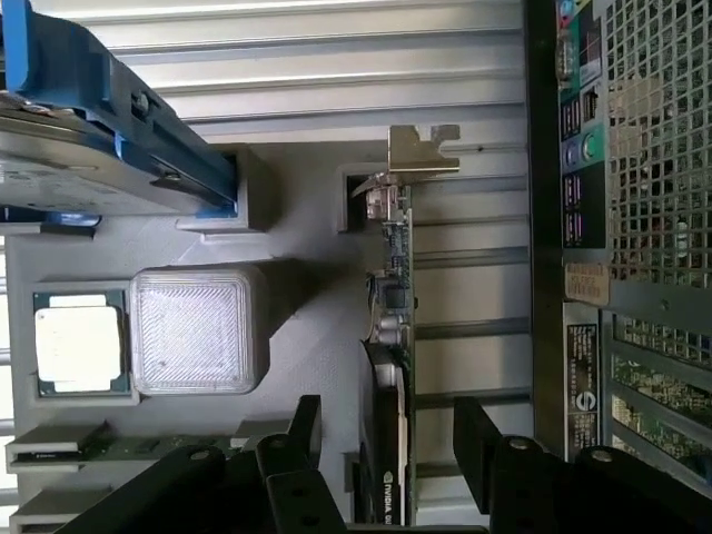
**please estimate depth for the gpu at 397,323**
16.5 centimeters

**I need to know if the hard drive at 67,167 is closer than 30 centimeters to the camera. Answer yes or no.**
Yes

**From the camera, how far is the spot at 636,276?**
16.7 centimeters

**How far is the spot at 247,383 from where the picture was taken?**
9.7 centimeters

